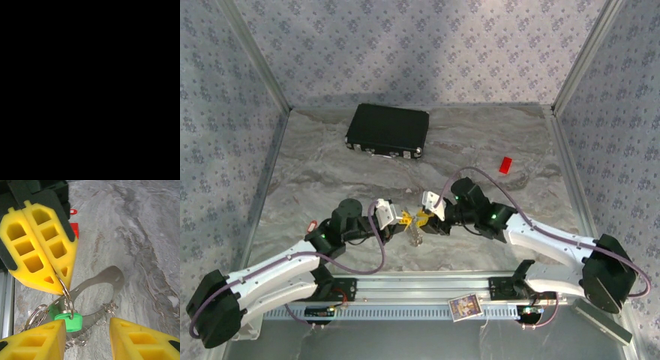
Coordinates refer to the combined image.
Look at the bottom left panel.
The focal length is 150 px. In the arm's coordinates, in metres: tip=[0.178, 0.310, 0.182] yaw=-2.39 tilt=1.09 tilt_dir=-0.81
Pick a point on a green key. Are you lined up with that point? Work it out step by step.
Green key: pixel (69, 322)
Going straight down, the gripper lands at: (90, 357)
Offset right in the picture ≈ -0.014 m
Offset up in the picture ≈ 0.008 m
Picture right, in the arm's axes = (cos(yaw), sin(yaw)) = (cos(-2.39), sin(-2.39)) = (-0.731, -0.683)
Picture up, in the arm's axes = (-sin(yaw), cos(yaw)) = (0.683, -0.731)
Move = offset right · picture right + offset up · picture up = -0.014 · (-0.731, -0.683) + 0.008 · (0.683, -0.731) = (0.016, 0.004) m
New position = tip + move = (0.178, 0.310) + (0.016, 0.004) = (0.194, 0.314) m
Length of the move = √(0.016² + 0.004²) = 0.016 m
Lined up (within 0.02 m)? 0.016 < 0.02, so yes
